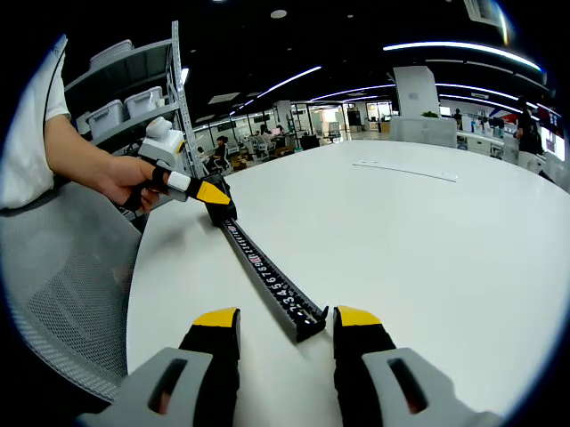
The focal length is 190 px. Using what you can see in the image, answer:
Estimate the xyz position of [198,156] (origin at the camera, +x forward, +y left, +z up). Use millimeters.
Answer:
(1026, 556, 396)

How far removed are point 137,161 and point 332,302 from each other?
1.028 feet

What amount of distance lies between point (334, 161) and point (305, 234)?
425 millimetres

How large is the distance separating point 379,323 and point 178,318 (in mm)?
171

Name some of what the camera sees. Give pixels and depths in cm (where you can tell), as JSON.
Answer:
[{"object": "white power strip", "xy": [404, 170], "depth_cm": 38.4}, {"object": "mesh chair", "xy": [61, 285]}]

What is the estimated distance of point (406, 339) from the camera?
0.294 ft

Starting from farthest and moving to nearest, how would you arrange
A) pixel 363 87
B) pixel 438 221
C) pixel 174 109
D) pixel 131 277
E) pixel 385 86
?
pixel 363 87 > pixel 385 86 > pixel 174 109 > pixel 131 277 > pixel 438 221

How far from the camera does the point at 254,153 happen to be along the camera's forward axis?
5.114 metres

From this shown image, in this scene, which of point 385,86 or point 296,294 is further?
point 385,86

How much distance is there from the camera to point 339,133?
518.8 centimetres

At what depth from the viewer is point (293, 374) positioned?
0.090m

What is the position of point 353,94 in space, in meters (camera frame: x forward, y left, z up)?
(4.840, -2.088, 4.039)

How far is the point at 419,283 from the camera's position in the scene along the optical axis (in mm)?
127

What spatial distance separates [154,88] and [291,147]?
3990 millimetres

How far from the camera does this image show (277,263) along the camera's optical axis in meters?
0.195

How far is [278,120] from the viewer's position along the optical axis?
513.1 centimetres

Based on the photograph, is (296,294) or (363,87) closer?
(296,294)

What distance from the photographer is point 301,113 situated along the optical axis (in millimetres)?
5133
